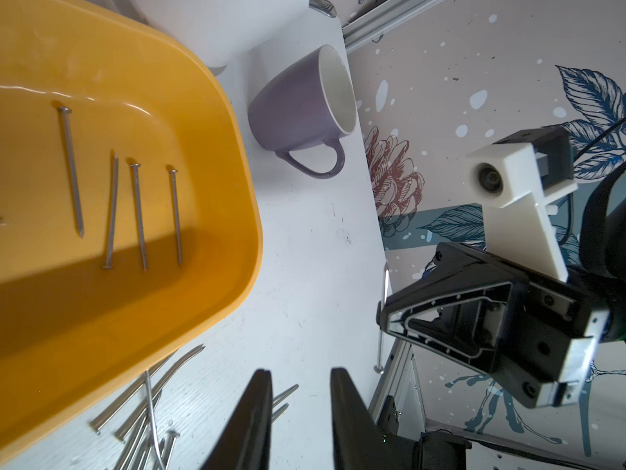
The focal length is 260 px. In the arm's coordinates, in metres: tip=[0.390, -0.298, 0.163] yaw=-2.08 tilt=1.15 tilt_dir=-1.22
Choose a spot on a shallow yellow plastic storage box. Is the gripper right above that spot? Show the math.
Shallow yellow plastic storage box: at (49, 328)
Going straight down, the gripper lands at: (121, 350)
Offset right in the picture ≈ -0.039 m
Offset up in the picture ≈ 0.014 m
Picture right, in the arm's axes = (cos(yaw), sin(yaw)) = (cos(-2.08), sin(-2.08)) = (-0.487, -0.873)
Picture up, in the arm's axes = (-sin(yaw), cos(yaw)) = (0.873, -0.487)
Move = offset right × picture right + offset up × picture up = -0.039 × (-0.487, -0.873) + 0.014 × (0.873, -0.487) = (0.031, 0.027) m
New position = tip + move = (0.390, -0.298) + (0.031, 0.027) = (0.421, -0.271) m
Distance to move = √(0.031² + 0.027²) = 0.041 m
Lined up (within 0.02 m)? 0.041 ≥ 0.02, so no
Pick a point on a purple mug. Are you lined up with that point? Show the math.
Purple mug: at (302, 110)
Going straight down, the gripper lands at: (121, 350)
Offset right in the picture ≈ 0.087 m
Offset up in the picture ≈ 0.196 m
Picture right, in the arm's axes = (cos(yaw), sin(yaw)) = (cos(-2.08), sin(-2.08)) = (-0.487, -0.873)
Picture up, in the arm's axes = (-sin(yaw), cos(yaw)) = (0.873, -0.487)
Move = offset right × picture right + offset up × picture up = 0.087 × (-0.487, -0.873) + 0.196 × (0.873, -0.487) = (0.129, -0.171) m
New position = tip + move = (0.390, -0.298) + (0.129, -0.171) = (0.519, -0.469) m
Distance to move = √(0.129² + (-0.171)²) = 0.214 m
Lined up (within 0.02 m)? 0.214 ≥ 0.02, so no
